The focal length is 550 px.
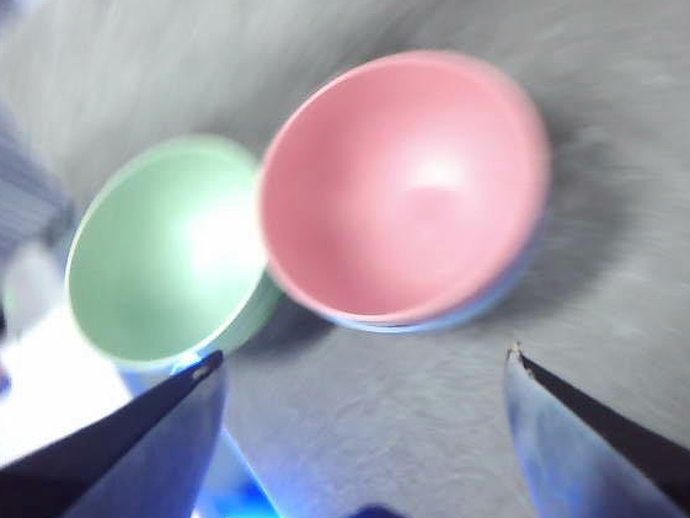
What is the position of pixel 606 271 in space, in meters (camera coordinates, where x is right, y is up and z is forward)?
(0.147, -0.007, 0.307)

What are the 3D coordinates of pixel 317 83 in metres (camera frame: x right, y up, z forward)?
(-0.021, 0.138, 0.436)

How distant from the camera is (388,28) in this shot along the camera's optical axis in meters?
0.430

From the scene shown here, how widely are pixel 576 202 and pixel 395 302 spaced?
12.9cm

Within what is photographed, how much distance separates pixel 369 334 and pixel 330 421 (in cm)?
5.8

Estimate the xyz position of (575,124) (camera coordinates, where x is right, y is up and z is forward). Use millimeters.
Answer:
(144, 84, 344)

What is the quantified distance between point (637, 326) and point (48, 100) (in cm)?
55.8

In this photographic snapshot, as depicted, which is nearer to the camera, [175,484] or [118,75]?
[175,484]

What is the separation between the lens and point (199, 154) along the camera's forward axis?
37.2 centimetres

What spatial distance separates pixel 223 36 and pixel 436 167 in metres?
0.265

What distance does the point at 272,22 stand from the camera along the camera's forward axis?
0.481m

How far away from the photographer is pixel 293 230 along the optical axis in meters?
0.313

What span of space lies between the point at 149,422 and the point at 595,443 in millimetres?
62

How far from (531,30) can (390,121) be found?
13.6 cm

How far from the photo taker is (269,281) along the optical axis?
322 millimetres

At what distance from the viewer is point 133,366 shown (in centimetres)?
31.2

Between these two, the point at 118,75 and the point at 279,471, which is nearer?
the point at 279,471

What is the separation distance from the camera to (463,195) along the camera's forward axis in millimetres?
334

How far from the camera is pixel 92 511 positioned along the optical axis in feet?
0.206

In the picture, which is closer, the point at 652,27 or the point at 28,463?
the point at 28,463

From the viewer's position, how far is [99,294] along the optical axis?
36.8 cm

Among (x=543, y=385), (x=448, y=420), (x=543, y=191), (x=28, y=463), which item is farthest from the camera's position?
(x=543, y=191)

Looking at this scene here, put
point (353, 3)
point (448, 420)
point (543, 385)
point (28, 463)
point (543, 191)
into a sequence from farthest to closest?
point (353, 3) > point (543, 191) > point (448, 420) > point (543, 385) > point (28, 463)
